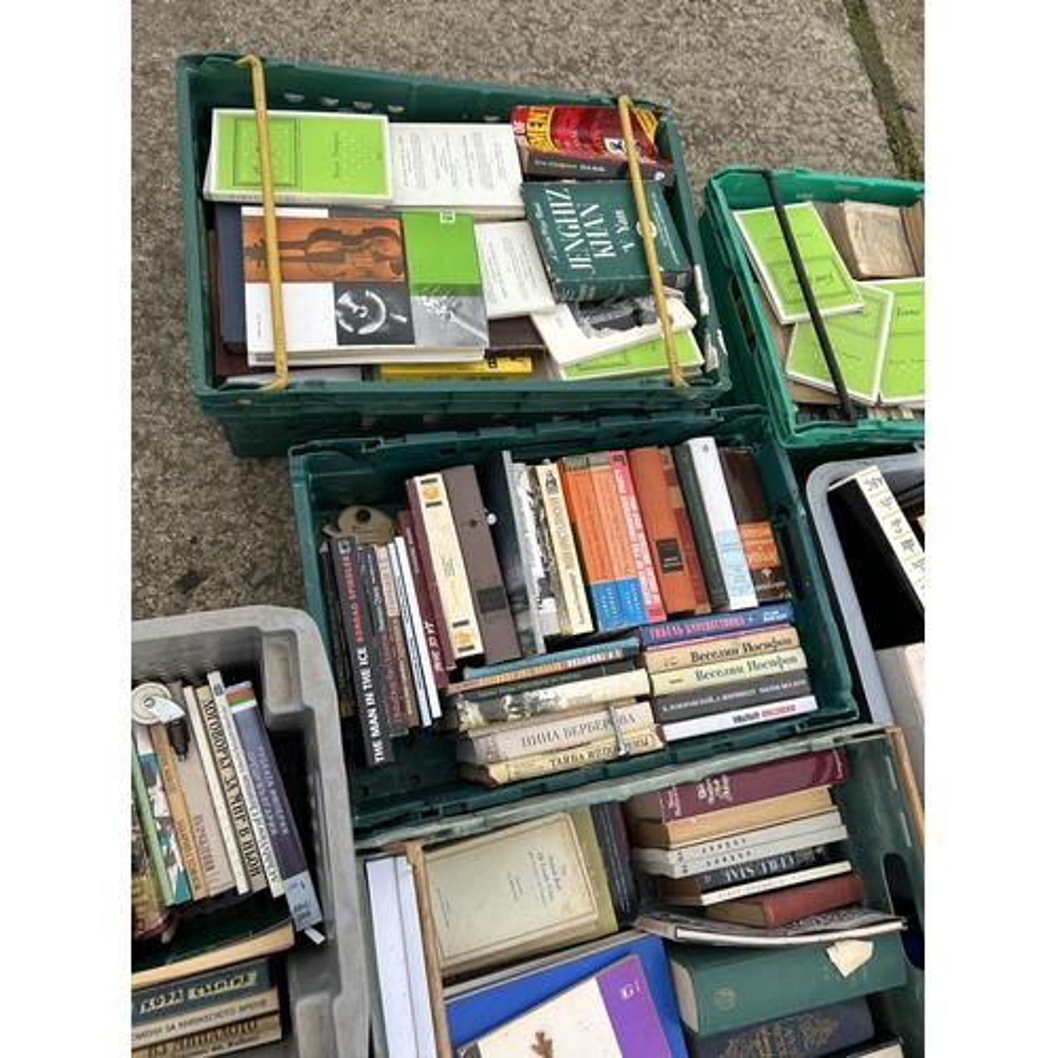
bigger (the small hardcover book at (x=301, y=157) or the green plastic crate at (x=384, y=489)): the green plastic crate
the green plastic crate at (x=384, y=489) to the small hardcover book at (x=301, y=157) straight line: 36 cm
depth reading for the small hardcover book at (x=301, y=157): 117 cm
